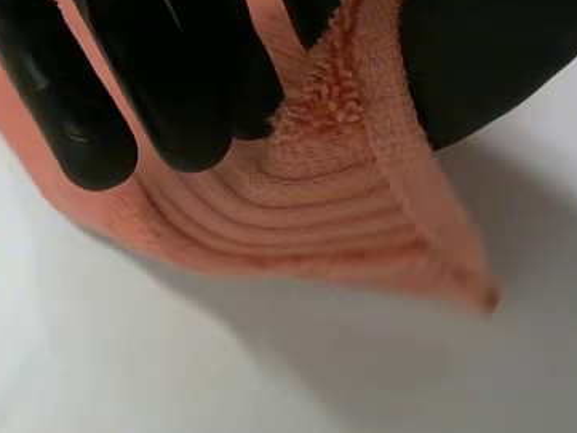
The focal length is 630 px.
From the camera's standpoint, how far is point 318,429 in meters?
0.192

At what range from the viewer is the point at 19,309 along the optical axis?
27.2 centimetres

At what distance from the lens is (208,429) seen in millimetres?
209

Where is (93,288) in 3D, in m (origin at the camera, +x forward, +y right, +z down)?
(0.257, -0.080, 0.029)

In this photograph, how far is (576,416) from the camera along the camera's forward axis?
16.5 cm

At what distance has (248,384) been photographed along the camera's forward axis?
8.20 inches

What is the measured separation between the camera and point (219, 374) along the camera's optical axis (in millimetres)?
214

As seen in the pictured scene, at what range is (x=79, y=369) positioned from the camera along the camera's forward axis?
243mm

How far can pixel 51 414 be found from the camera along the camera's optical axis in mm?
241

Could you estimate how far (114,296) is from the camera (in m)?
0.249
